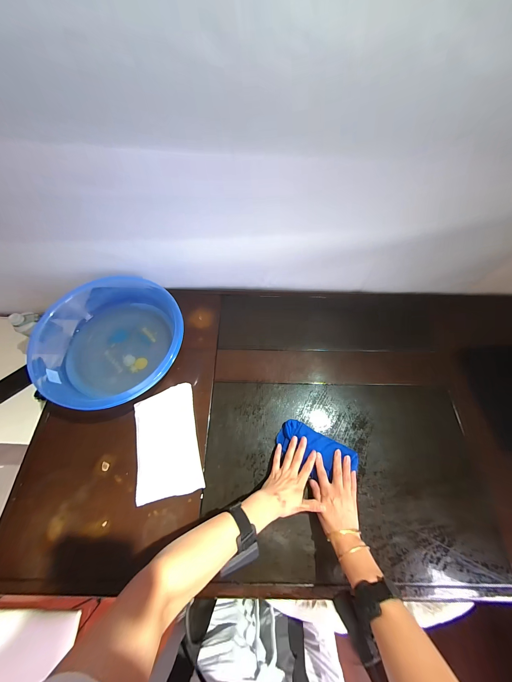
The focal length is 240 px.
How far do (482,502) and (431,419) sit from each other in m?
0.17

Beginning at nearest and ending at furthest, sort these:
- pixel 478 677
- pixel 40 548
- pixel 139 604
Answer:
1. pixel 139 604
2. pixel 40 548
3. pixel 478 677

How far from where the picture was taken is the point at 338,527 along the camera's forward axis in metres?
0.42

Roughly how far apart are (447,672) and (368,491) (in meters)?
0.24

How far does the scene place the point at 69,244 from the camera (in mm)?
1013

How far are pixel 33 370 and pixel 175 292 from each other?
39.8cm

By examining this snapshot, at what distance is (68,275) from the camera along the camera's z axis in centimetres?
114.1

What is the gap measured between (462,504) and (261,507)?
43.7 centimetres

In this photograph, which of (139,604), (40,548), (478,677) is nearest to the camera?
(139,604)

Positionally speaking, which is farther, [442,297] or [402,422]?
[442,297]

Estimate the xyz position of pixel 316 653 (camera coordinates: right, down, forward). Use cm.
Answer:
(10.9, 56.0, 42.2)

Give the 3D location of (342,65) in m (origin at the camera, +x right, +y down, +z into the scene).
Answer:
(0.203, -0.647, 0.552)

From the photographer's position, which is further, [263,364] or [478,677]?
[478,677]

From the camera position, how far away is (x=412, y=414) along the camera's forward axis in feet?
1.84

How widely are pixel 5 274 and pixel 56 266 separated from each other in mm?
198

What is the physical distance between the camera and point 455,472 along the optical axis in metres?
0.52

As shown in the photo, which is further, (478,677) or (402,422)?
(478,677)

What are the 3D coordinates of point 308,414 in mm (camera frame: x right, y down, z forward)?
(127, 175, 565)

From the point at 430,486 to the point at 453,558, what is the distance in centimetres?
11.9

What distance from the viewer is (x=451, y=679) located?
257mm

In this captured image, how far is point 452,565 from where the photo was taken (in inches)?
17.61

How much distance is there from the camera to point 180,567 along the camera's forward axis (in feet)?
0.93

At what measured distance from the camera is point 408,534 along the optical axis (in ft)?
1.52
